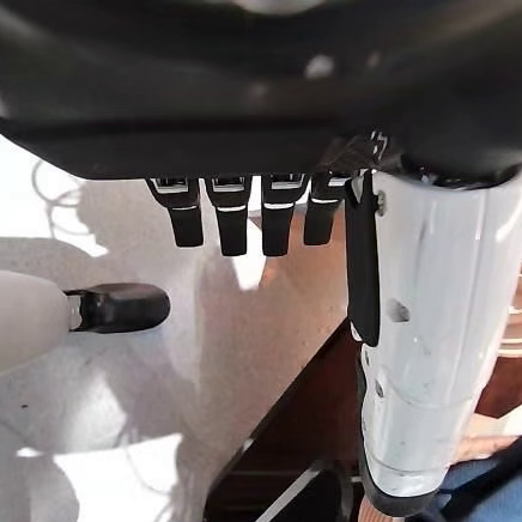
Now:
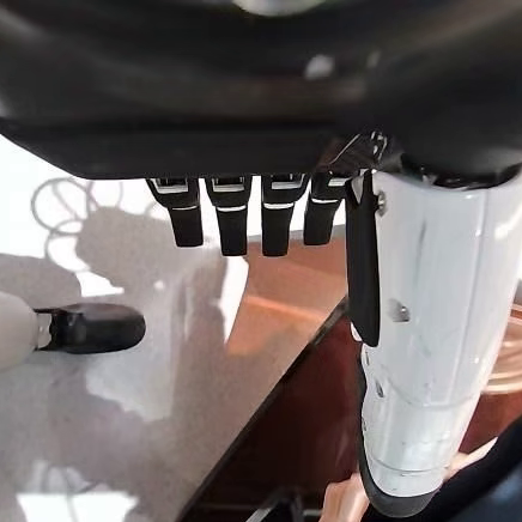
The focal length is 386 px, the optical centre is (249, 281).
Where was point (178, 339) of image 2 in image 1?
[202, 316]
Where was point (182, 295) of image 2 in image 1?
[203, 273]
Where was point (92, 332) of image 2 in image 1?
[120, 312]
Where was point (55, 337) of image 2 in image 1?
[85, 317]
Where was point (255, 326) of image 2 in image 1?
[276, 300]
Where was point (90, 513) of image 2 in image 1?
[131, 482]
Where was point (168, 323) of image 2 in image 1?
[191, 301]
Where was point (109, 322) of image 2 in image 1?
[135, 301]
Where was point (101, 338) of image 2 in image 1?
[128, 317]
